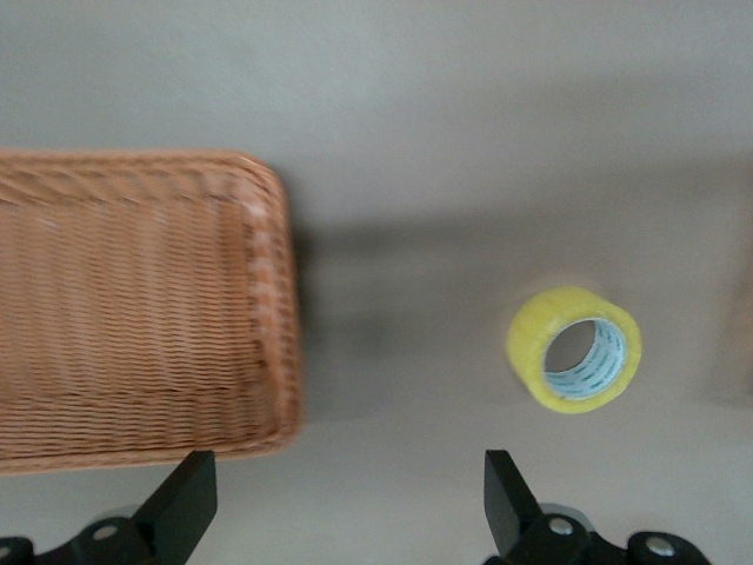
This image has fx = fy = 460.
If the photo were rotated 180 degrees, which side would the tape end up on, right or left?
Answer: left
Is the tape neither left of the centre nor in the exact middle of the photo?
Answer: yes
